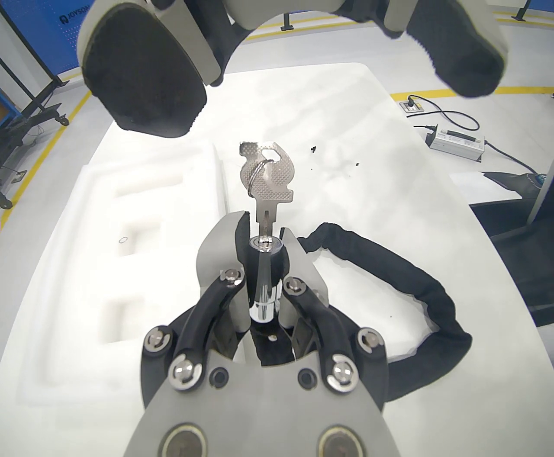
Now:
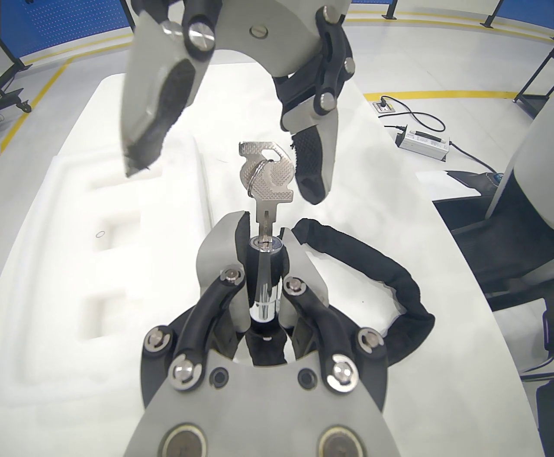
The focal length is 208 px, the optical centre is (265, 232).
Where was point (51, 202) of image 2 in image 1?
[80, 209]
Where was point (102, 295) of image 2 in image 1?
[122, 300]
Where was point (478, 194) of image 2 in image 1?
[519, 196]
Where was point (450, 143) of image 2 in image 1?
[485, 142]
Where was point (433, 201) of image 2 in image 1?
[470, 205]
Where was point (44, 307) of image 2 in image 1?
[69, 309]
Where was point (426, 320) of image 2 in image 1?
[462, 339]
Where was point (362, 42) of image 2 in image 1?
[387, 42]
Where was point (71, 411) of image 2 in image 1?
[88, 413]
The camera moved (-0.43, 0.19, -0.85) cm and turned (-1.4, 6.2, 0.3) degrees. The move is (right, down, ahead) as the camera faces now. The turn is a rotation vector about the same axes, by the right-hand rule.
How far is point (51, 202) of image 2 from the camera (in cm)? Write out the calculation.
In image 1: (80, 209)
Lens distortion: too large to triangulate
Estimated depth ≈ 25.0 cm
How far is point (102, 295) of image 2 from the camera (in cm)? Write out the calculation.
In image 1: (122, 300)
Lens distortion: too large to triangulate
Estimated depth ≈ 20.4 cm
